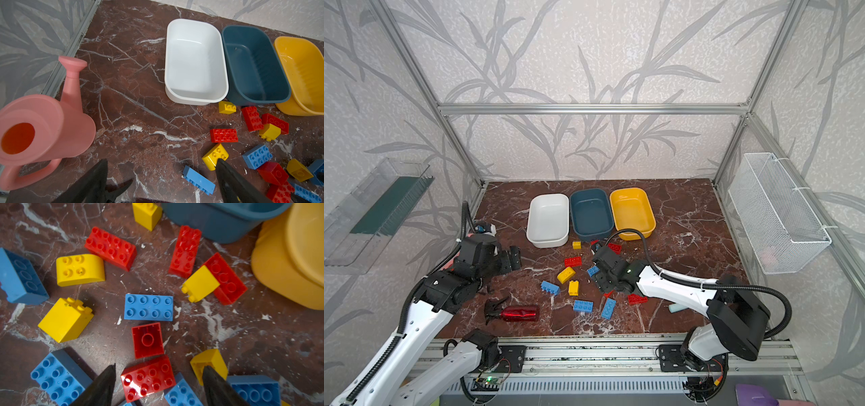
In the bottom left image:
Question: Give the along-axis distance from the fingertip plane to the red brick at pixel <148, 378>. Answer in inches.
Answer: 1.1in

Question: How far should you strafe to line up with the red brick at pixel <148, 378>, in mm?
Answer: left by 10mm

